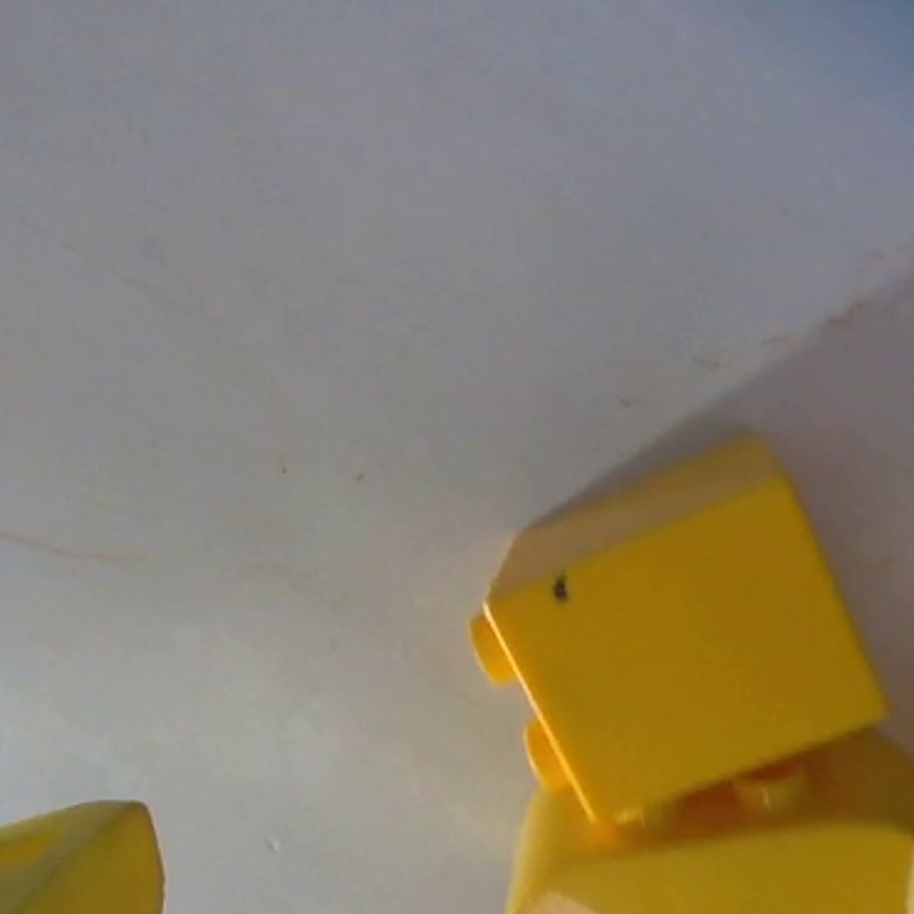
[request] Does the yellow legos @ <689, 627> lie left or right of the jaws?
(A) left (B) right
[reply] B
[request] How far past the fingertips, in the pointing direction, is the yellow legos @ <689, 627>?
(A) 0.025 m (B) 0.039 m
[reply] A
